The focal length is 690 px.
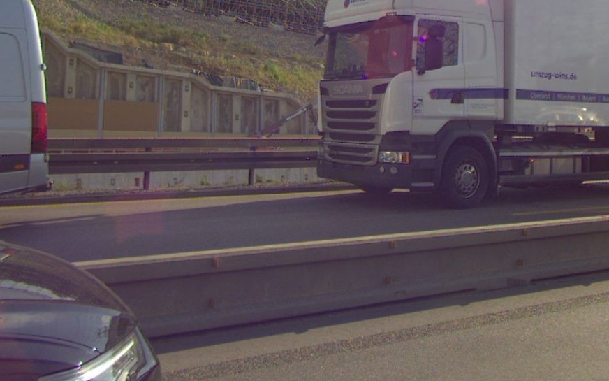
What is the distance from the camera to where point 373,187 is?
1263 centimetres

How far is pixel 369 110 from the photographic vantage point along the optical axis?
1063 cm

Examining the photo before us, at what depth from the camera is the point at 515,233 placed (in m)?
6.20

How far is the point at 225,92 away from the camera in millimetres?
61713

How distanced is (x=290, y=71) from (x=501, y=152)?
65.4 metres

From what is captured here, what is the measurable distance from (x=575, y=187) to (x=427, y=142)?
177 inches

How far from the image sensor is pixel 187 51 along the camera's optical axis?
221 ft

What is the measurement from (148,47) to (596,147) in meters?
57.1

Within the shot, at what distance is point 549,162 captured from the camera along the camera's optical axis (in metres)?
12.3

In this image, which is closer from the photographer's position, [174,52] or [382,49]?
[382,49]

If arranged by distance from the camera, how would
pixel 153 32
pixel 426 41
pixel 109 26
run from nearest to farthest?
pixel 426 41
pixel 109 26
pixel 153 32

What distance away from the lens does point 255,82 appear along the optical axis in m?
64.1

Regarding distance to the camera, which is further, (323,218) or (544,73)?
(544,73)

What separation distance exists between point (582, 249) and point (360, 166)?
4.50 m

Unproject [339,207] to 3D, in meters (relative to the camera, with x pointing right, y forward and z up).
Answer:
(0.51, 10.10, -0.22)

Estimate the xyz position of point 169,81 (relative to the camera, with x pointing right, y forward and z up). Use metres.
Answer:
(-11.65, 58.55, 9.03)

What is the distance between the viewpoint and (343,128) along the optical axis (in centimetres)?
1115

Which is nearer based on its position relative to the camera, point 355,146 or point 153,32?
point 355,146

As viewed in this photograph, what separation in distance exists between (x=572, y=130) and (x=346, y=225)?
28.4ft

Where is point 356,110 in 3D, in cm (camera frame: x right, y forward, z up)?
(83, 1090, 123)

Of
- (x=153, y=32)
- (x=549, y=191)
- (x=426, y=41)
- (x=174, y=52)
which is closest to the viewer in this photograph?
(x=426, y=41)

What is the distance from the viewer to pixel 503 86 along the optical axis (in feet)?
37.3

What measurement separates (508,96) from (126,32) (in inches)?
2562
